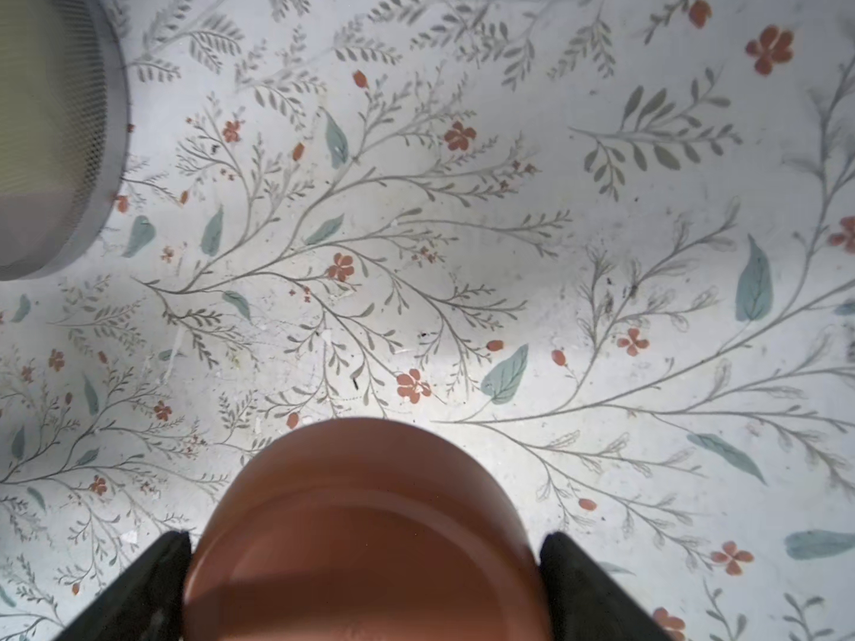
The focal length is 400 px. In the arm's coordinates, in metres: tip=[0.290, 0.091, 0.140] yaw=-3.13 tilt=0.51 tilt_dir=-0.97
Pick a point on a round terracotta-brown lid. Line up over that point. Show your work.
Round terracotta-brown lid: pixel (367, 571)
Going straight down, the gripper lands at: (371, 556)
Gap right in the picture ≈ 0.004 m
Gap up in the picture ≈ 0.008 m, after correcting for the viewing angle (in raw pixels, the point is below the landing spot)
Picture right, in the arm's axes = (cos(yaw), sin(yaw)) = (cos(-3.13), sin(-3.13)) = (-1.000, -0.012)
Picture up, in the arm's axes = (-sin(yaw), cos(yaw)) = (0.012, -1.000)
Move = gap right × picture right + gap up × picture up = 0.004 × (-1.000, -0.012) + 0.008 × (0.012, -1.000) = (-0.004, -0.008) m
Target = tip + move = (0.290, 0.091) + (-0.004, -0.008) = (0.286, 0.083) m
Distance to move = √((-0.004)² + (-0.008)²) = 0.009 m
Lined up to begin with (within 0.02 m)? 0.009 < 0.02, so yes
